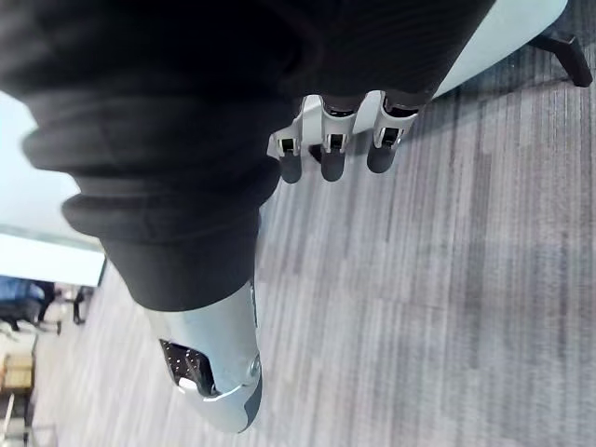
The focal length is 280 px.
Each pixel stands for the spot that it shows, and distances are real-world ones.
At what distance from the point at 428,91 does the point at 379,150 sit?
0.063 m

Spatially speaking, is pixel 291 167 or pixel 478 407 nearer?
pixel 291 167

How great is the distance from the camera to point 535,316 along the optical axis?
1.504 feet

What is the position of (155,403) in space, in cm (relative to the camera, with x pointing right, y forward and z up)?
(-64.0, 133.9, -80.9)

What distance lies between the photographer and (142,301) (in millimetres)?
70

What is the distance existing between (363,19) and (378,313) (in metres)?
0.674

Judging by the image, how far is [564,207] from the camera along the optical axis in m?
0.467

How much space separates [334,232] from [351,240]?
6.9cm

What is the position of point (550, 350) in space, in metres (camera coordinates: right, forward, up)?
(0.406, 0.432, -0.182)

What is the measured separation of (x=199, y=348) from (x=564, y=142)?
2.236 feet

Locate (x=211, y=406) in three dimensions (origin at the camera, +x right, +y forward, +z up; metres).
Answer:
(-0.025, 0.090, -0.055)

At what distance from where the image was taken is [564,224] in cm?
46.2

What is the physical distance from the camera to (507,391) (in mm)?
457

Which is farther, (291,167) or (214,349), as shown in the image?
(291,167)

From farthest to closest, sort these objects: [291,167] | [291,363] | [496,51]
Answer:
1. [291,363]
2. [496,51]
3. [291,167]

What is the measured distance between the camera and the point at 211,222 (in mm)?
57

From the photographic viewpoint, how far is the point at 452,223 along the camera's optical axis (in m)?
0.592

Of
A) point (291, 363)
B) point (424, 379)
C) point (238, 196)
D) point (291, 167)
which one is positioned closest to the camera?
point (238, 196)

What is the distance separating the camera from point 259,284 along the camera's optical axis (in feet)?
3.357

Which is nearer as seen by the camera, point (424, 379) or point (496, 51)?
point (496, 51)

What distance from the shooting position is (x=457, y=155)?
621mm

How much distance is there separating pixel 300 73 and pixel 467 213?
24.91 inches

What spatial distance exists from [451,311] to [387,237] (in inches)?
8.46
